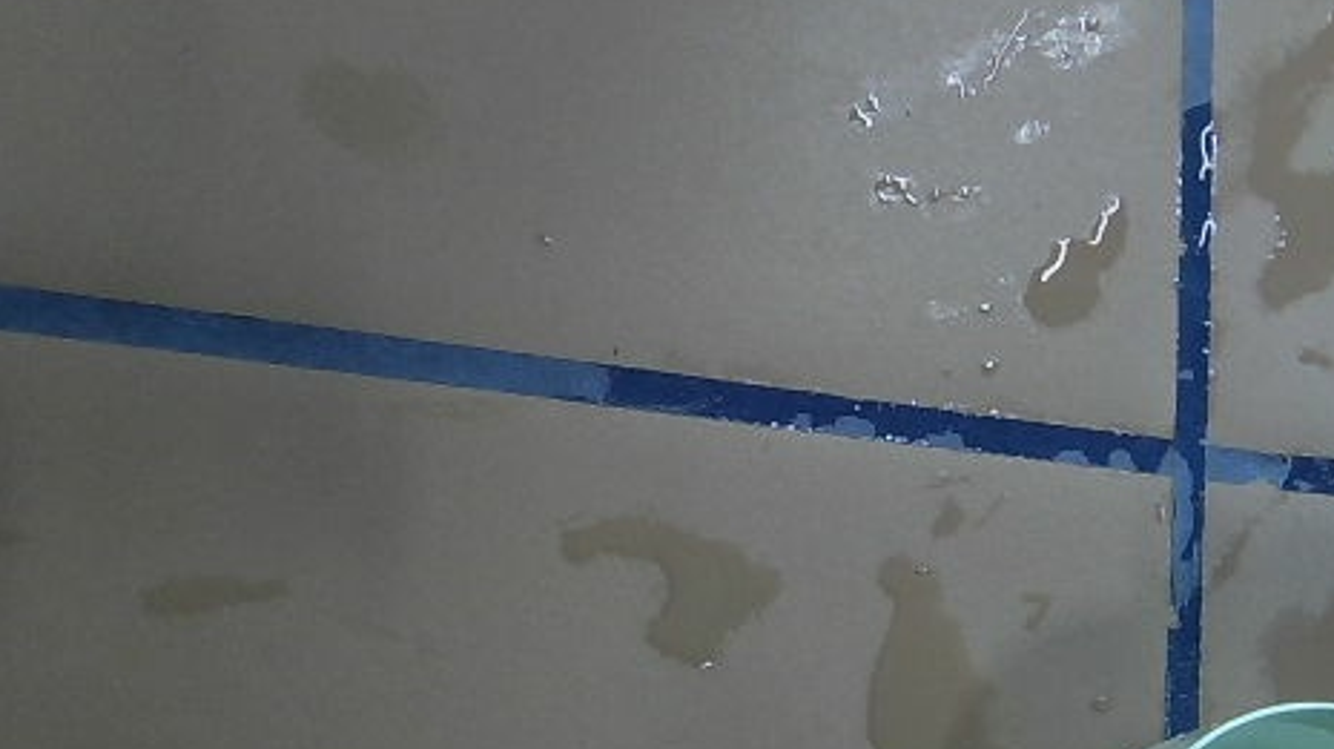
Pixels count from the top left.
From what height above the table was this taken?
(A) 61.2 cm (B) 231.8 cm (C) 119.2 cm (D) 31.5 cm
D

